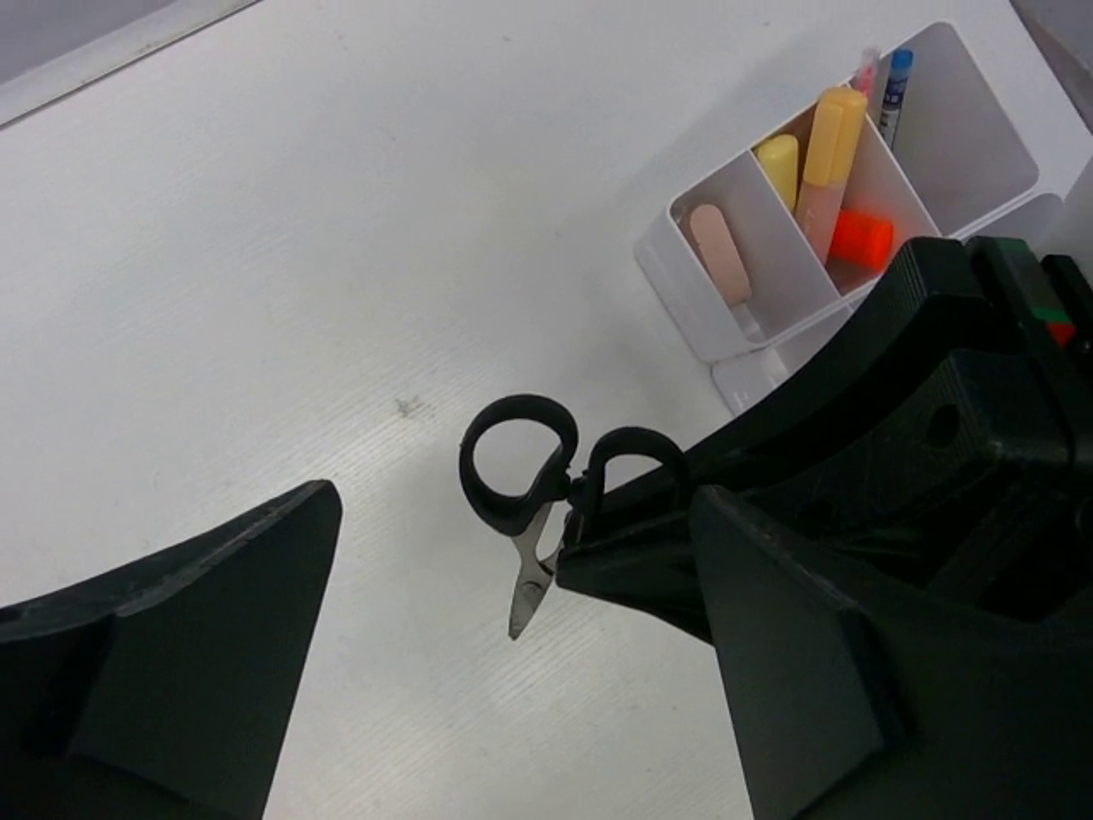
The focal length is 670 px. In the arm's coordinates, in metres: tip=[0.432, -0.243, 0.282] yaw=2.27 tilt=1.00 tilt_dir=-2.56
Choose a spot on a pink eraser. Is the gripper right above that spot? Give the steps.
Pink eraser: pixel (704, 226)
Going straight down, the gripper lands at: (456, 495)
Gap right in the image: about 0.138 m
Gap up in the image: about 0.155 m
Image right, in the arm's axes = (cos(yaw), sin(yaw)) = (cos(2.27), sin(2.27)) = (-0.644, 0.765)
Image up, in the arm's axes = (-sin(yaw), cos(yaw)) = (-0.765, -0.644)
Move = gap right * image right + gap up * image up = 0.138 * (-0.644, 0.765) + 0.155 * (-0.765, -0.644) = (-0.207, 0.006) m
Target = tip + move = (0.432, -0.243) + (-0.207, 0.006) = (0.225, -0.237) m
Distance to move = sqrt((-0.207)^2 + 0.006^2) = 0.207 m
Lined up (within 0.02 m)? 0.207 >= 0.02, so no
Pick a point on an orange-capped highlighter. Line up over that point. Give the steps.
Orange-capped highlighter: pixel (841, 110)
Going straight down, the gripper lands at: (456, 495)
Gap right in the image: about 0.172 m
Gap up in the image: about 0.183 m
Image right, in the arm's axes = (cos(yaw), sin(yaw)) = (cos(2.27), sin(2.27)) = (-0.644, 0.765)
Image up, in the arm's axes = (-sin(yaw), cos(yaw)) = (-0.765, -0.644)
Move = gap right * image right + gap up * image up = 0.172 * (-0.644, 0.765) + 0.183 * (-0.765, -0.644) = (-0.251, 0.014) m
Target = tip + move = (0.432, -0.243) + (-0.251, 0.014) = (0.181, -0.229) m
Distance to move = sqrt((-0.251)^2 + 0.014^2) = 0.251 m
Lined up before the move (within 0.02 m)? 0.251 >= 0.02, so no
